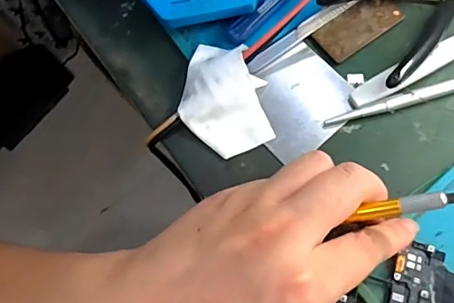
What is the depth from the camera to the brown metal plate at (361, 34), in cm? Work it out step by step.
Edges: (321, 52), (393, 3)
Physical span parallel to the image plane ≈ 5.8 cm
Span in the image = √((393 − 321)² + (52 − 3)²) = 87 px
Focal length ≈ 470 px
Distance = focal length × physical span / span in the image = 470 × 5.8 / 87 = 31.3 cm
